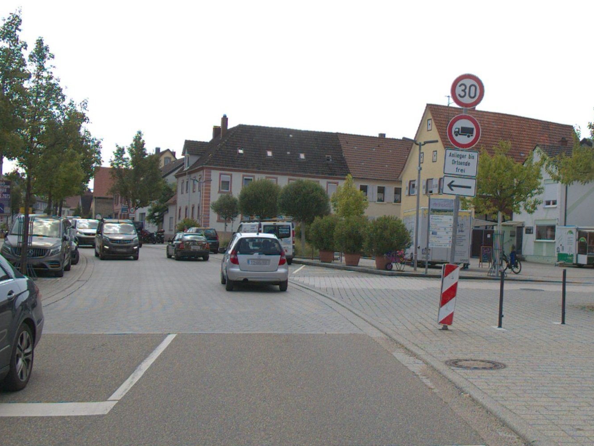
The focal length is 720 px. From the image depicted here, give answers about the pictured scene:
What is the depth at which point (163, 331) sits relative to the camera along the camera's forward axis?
38.1 feet

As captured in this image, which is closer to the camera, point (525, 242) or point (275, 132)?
point (525, 242)

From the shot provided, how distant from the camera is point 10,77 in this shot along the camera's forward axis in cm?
1549

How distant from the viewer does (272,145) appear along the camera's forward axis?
7376 centimetres

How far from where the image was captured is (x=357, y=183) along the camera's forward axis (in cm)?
7357

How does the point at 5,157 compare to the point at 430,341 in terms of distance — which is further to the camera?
the point at 5,157

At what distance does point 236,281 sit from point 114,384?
12474mm

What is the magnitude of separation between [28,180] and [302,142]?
177ft

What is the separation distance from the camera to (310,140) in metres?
75.6

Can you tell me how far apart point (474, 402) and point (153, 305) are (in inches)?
425

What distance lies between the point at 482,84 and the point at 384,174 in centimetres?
6286

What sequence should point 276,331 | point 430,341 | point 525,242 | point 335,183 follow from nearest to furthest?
point 430,341 → point 276,331 → point 525,242 → point 335,183

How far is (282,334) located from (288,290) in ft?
29.9

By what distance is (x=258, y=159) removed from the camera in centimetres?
7220

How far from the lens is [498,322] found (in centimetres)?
1329

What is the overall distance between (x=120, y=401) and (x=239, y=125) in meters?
69.0

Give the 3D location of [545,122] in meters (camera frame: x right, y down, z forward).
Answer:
(24.07, -9.31, 68.71)

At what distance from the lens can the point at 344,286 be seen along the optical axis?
22.2 m

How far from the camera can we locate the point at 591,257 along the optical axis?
4443 cm

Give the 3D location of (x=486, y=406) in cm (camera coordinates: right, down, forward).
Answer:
(178, 164, 667)

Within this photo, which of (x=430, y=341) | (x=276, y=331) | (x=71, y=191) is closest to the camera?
(x=430, y=341)

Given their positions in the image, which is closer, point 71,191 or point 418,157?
point 71,191

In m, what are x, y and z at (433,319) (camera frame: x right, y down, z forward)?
(2.65, 1.78, 13.85)
